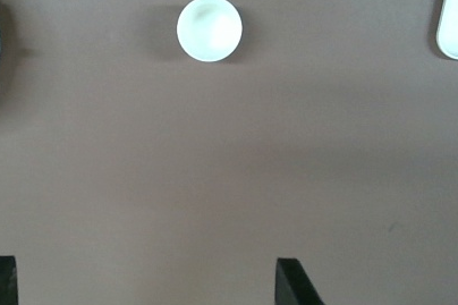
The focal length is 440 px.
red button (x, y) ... No red button in this image.
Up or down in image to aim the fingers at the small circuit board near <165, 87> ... Not in this picture.
